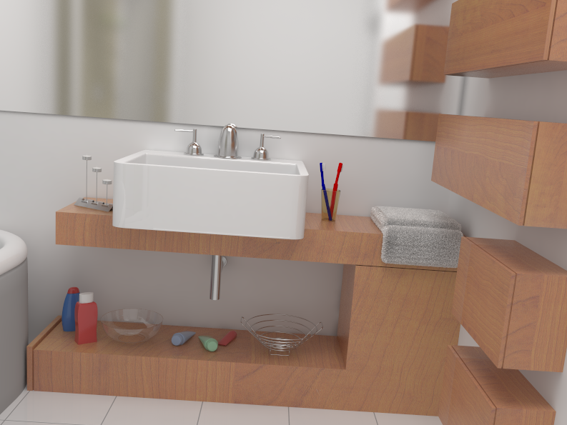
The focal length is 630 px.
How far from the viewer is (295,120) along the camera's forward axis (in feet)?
8.53

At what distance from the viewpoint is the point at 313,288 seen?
2735mm

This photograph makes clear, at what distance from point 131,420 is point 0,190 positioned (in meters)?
1.12

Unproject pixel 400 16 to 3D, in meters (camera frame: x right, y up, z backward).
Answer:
(0.47, 0.78, -2.54)

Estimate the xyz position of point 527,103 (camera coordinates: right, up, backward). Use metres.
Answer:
(0.73, 0.33, -1.92)

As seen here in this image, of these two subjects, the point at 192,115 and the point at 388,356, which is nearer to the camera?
the point at 388,356

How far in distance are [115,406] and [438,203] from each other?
153 centimetres

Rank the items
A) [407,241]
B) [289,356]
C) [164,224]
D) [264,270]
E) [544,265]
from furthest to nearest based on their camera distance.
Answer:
[264,270] → [289,356] → [407,241] → [164,224] → [544,265]

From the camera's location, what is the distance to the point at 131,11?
8.27 ft

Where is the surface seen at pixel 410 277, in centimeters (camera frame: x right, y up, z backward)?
(47, -24, -236)

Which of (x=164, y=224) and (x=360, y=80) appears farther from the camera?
(x=360, y=80)

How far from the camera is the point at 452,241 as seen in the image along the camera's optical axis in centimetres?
231

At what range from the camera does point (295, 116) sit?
2599 mm

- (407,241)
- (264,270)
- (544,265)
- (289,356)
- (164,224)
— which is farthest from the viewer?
(264,270)

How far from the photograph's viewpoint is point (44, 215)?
2666 millimetres

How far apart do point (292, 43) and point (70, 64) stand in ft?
2.94

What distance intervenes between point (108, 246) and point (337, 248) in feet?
2.76

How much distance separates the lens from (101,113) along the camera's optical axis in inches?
102

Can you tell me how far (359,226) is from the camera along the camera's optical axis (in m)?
2.44

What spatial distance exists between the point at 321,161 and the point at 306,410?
3.28 feet

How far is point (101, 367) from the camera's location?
7.90ft

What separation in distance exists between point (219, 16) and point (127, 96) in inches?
19.2
